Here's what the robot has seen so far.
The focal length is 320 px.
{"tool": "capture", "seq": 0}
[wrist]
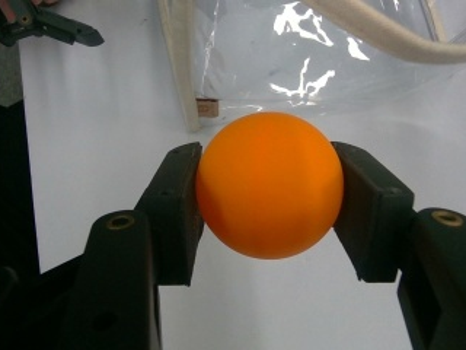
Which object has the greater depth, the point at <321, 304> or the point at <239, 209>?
the point at <321, 304>
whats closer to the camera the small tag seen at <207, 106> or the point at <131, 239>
the point at <131, 239>
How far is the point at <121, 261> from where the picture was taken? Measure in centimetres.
6.3 centimetres
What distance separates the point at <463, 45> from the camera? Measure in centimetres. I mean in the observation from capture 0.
8.6 centimetres
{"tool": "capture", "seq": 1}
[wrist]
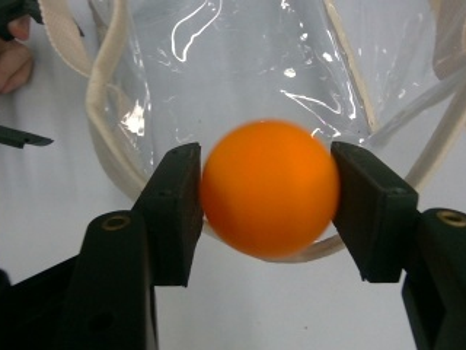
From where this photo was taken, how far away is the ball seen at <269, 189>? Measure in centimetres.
8.4 centimetres
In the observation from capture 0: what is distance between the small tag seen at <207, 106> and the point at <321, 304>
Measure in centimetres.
19.3 centimetres
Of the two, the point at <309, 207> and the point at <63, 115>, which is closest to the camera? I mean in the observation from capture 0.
the point at <309, 207>
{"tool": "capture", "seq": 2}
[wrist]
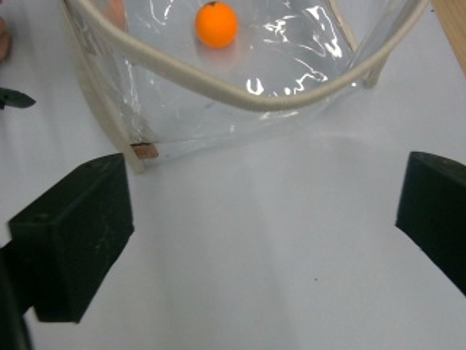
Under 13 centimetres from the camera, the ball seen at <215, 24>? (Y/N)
N
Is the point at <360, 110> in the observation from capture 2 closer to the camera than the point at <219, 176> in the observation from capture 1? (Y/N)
N
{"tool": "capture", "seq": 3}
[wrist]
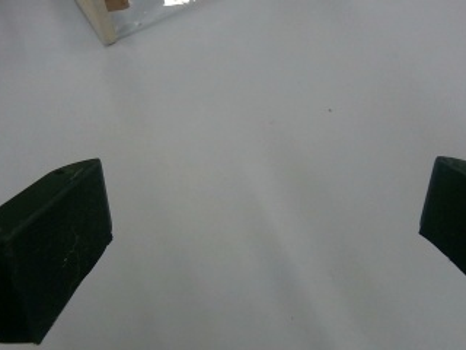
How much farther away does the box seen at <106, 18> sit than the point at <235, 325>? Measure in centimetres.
5.5 centimetres
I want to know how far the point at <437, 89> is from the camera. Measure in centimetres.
24.1 centimetres
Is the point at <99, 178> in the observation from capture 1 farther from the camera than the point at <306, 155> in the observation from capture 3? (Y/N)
Y
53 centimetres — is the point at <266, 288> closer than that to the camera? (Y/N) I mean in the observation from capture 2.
Y
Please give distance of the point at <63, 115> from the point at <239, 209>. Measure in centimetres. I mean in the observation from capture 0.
29.1 centimetres
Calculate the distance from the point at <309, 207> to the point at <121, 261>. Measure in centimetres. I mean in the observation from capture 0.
4.8 centimetres
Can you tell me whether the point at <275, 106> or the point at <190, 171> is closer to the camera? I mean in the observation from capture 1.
the point at <190, 171>
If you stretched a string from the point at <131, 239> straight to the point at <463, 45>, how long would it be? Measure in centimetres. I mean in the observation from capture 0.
10.1 centimetres
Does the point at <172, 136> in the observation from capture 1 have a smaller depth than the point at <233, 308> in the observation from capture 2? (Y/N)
N
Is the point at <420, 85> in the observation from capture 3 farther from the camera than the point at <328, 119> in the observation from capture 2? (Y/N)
N
